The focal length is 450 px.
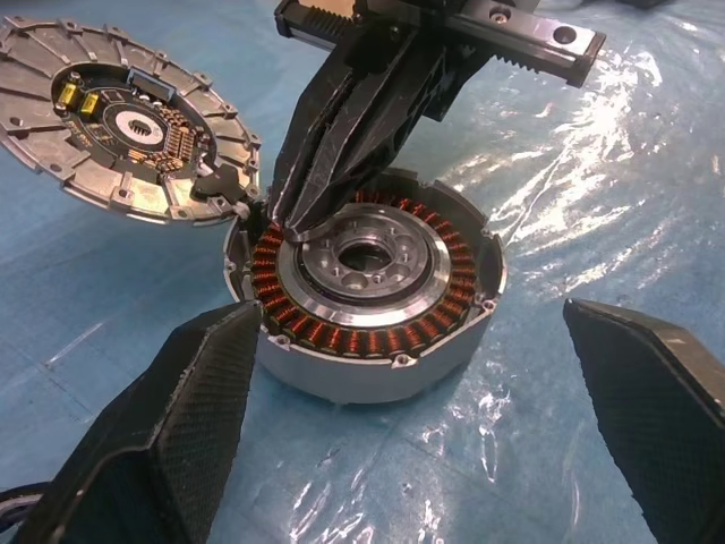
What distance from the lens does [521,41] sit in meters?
0.126

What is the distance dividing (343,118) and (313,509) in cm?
11.4

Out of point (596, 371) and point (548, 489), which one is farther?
point (548, 489)

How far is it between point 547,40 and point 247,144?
0.383 ft

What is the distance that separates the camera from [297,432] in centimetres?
14.0

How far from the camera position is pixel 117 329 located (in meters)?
0.162

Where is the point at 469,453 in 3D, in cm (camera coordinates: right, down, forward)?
(3.3, 5.6, 13.8)

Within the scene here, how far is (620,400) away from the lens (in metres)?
0.079

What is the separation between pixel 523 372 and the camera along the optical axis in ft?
0.522

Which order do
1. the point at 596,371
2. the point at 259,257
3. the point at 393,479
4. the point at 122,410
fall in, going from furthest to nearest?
the point at 259,257 > the point at 393,479 > the point at 596,371 > the point at 122,410

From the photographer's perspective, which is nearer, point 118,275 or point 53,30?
point 53,30

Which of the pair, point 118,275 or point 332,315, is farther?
point 118,275

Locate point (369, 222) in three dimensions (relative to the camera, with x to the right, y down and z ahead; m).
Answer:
(0.003, -0.018, 0.163)

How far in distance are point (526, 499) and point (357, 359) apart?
66 millimetres

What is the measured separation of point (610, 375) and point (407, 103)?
0.094 m

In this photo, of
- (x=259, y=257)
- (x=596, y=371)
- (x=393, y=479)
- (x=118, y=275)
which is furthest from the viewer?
(x=118, y=275)

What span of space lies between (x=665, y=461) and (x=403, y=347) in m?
0.075

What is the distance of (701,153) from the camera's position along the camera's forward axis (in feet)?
0.890

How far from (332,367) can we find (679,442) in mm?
80

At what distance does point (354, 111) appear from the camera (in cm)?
13.3

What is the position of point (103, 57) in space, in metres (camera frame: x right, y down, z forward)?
(-0.094, -0.078, 0.160)

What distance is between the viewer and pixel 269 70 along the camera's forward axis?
1.030ft

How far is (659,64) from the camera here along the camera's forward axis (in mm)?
363
